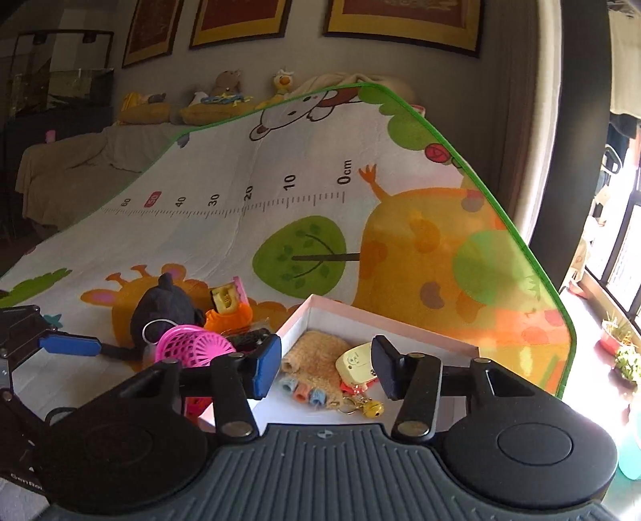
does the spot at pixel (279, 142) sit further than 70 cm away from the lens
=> No
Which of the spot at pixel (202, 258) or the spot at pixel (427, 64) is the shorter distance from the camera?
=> spot at pixel (202, 258)
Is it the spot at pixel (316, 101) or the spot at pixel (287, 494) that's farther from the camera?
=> spot at pixel (316, 101)
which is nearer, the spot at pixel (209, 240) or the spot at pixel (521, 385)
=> spot at pixel (521, 385)
